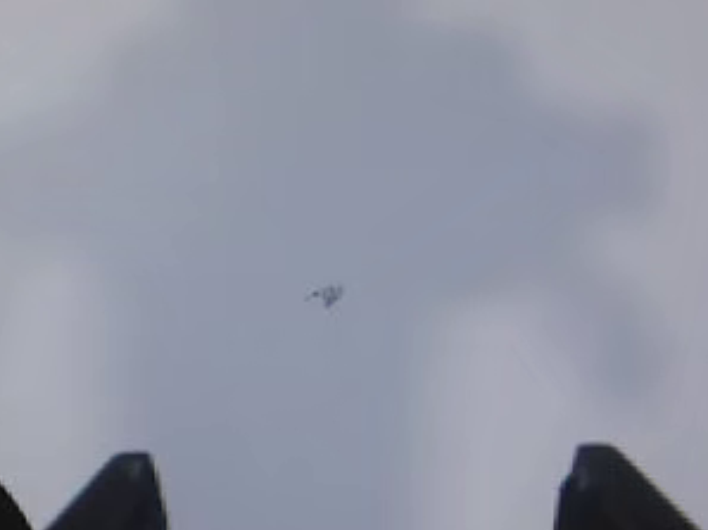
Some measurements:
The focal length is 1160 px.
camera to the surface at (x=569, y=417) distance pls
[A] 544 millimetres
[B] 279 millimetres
B
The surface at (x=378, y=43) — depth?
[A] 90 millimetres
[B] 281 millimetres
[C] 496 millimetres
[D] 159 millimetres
B
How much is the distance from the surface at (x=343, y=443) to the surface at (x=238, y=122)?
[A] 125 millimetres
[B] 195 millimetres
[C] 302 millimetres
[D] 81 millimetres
D
